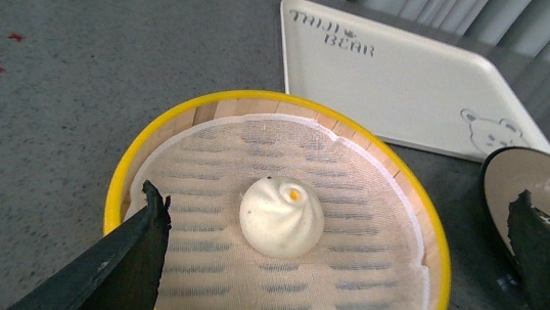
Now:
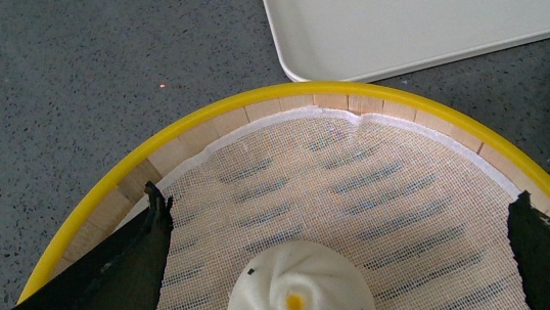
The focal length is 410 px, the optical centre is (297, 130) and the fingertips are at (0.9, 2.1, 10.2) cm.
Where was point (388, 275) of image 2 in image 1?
[328, 221]
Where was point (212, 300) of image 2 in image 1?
[225, 195]
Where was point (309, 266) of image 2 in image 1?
[303, 185]
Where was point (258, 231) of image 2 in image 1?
[260, 172]
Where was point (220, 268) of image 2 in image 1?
[233, 182]
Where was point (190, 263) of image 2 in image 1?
[215, 172]
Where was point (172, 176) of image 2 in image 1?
[219, 121]
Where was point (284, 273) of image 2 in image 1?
[289, 182]
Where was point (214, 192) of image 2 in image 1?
[236, 143]
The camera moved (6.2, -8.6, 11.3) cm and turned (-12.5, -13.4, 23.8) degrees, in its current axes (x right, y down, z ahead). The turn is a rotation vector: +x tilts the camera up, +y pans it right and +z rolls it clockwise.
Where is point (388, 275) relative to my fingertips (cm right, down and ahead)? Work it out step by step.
In image 1: (328, 221)
Lens distortion: small
Without the rotation = (328, 221) rotated by (12.5, 13.4, -23.8) degrees = (441, 94)
Parallax in y = 94 - 275 = -181 px
Pixels from centre = 94 - 130 = -36 px
Depth = (focal length × move down - pixels from centre × move ahead) / parallax = (410 × (-8.6) - (-36) × 11.3) / (-181) = (-3526 - (-406.8)) / (-181) = -3119.2 / (-181) = 17.2 cm
Right of the camera = (x - centre x) × depth / focal length = (388 - 297) × 17.2 / 410 = 3.8 cm
Down from the camera = (y - centre y) × depth / focal length = (275 - 130) × 17.2 / 410 = 6.1 cm
From the fingertips = (right, down, depth) - fingertips = (3.8, 6.1, 17.2) - (0.9, 2.1, 10.2) = (2.9, 4.0, 7.0) cm
Between the fingers? no
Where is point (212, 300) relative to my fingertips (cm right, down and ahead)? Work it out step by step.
In image 1: (225, 195)
Lens distortion: small
Without the rotation = (225, 195) rotated by (12.5, 13.4, -23.8) degrees = (333, 110)
Parallax in y = 110 - 300 = -190 px
Pixels from centre = 110 - 130 = -20 px
Depth = (focal length × move down - pixels from centre × move ahead) / parallax = (410 × (-8.6) - (-20) × 11.3) / (-190) = (-3526 - (-226)) / (-190) = -3300 / (-190) = 17.4 cm
Right of the camera = (x - centre x) × depth / focal length = (212 - 297) × 17.4 / 410 = -3.6 cm
Down from the camera = (y - centre y) × depth / focal length = (300 - 130) × 17.4 / 410 = 7.2 cm
From the fingertips = (right, down, depth) - fingertips = (-3.6, 7.2, 17.4) - (0.9, 2.1, 10.2) = (-4.5, 5.1, 7.2) cm
Between the fingers? no
